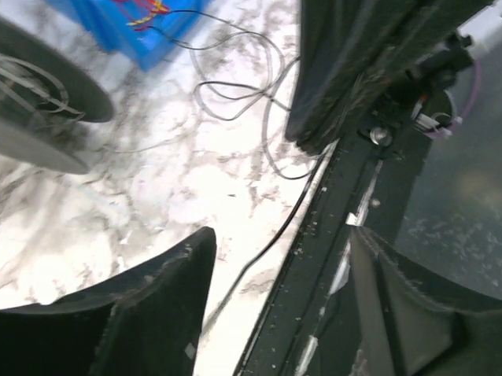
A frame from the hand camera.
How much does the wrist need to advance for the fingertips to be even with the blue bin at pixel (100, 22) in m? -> 0.290 m
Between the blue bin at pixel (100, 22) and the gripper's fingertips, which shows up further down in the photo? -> the gripper's fingertips
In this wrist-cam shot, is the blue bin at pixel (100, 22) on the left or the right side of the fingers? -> left
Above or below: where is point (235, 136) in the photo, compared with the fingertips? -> above
